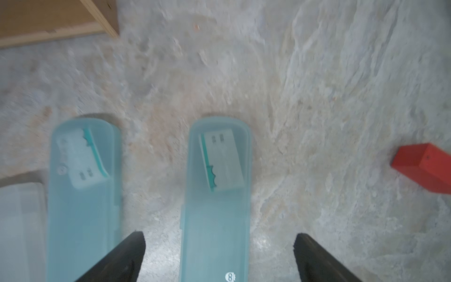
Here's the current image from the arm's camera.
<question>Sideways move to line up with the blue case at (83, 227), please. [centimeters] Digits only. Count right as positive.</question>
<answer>-16.9</answer>
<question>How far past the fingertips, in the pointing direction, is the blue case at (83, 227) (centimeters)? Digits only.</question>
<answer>6.9</answer>
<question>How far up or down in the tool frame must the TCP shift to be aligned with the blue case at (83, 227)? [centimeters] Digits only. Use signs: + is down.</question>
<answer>8.2</answer>
